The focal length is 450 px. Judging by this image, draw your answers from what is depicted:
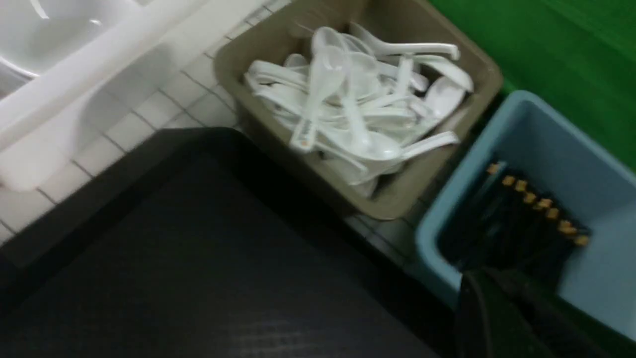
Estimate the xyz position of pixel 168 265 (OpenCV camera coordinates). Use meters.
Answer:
(-0.146, 0.072, 0.416)

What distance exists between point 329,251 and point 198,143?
179 millimetres

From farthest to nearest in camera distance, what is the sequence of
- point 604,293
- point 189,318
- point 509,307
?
point 604,293, point 189,318, point 509,307

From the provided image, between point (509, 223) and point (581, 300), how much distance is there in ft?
0.38

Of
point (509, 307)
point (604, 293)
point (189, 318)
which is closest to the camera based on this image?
point (509, 307)

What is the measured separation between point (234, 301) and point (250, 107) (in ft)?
0.59

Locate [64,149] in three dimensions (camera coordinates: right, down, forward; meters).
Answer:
(-0.240, -0.035, 0.413)

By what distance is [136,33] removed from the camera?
36.2 cm

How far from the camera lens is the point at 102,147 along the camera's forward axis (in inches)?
17.78

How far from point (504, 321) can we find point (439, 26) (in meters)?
0.54

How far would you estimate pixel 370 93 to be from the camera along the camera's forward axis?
537 mm

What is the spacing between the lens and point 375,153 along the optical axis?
0.47m

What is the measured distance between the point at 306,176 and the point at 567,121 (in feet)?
1.12

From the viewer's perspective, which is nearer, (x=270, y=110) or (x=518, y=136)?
(x=270, y=110)

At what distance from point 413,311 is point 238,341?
0.18 m

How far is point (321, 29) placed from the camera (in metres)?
0.52

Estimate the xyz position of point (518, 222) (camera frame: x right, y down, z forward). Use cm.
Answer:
(24.1, 4.4, 57.0)

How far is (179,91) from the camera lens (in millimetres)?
510

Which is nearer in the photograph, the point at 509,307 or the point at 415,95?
the point at 509,307

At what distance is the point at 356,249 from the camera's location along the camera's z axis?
0.48 meters

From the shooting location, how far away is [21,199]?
0.41 m

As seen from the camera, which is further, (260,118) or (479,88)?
(479,88)

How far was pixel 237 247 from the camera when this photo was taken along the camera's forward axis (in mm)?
444
